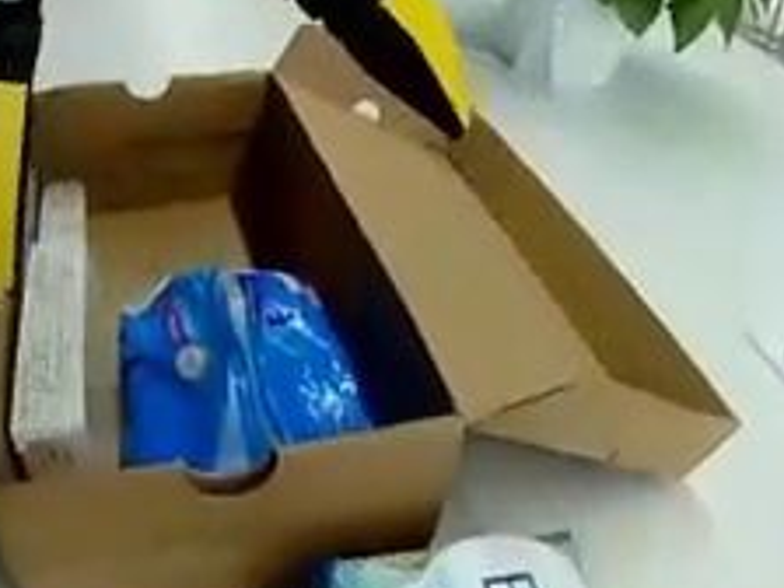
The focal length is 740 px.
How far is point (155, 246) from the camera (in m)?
0.429
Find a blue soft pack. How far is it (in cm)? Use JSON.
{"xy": [236, 355], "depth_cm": 28.9}
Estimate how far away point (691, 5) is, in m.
0.631
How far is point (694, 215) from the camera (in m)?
0.558
